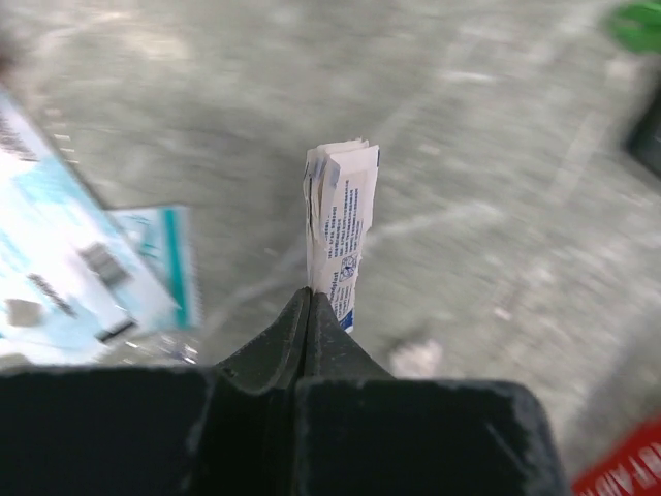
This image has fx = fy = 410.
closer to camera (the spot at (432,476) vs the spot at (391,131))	The spot at (432,476)
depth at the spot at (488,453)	3.0 centimeters
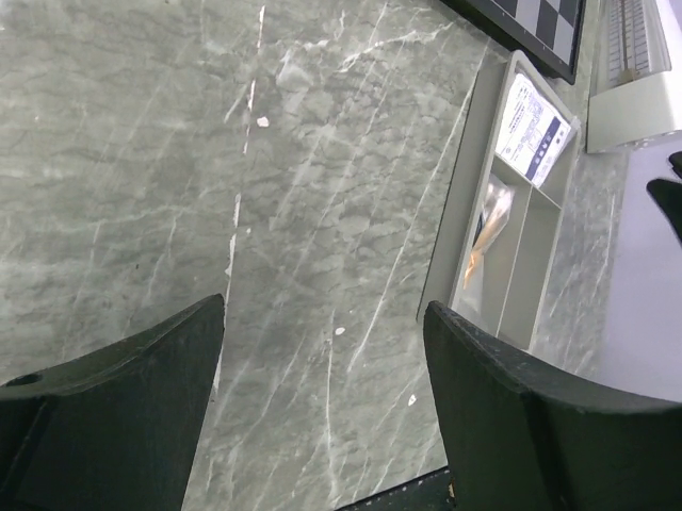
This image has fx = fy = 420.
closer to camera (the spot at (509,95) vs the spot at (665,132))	The spot at (509,95)
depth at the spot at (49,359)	18.1 centimeters
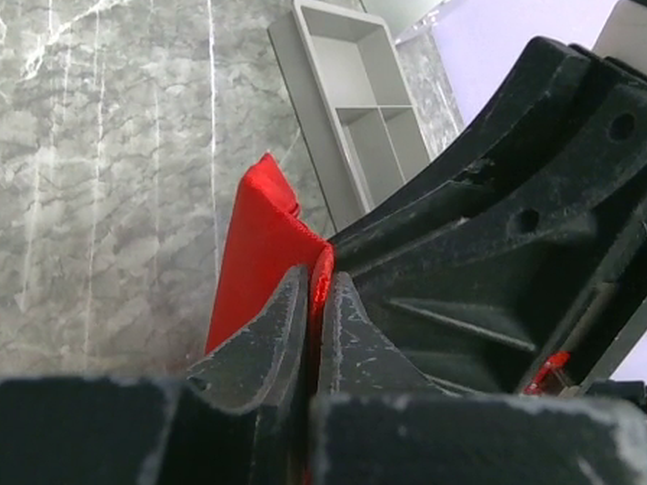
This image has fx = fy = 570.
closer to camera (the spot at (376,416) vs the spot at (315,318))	The spot at (376,416)
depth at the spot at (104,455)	3.3 centimeters
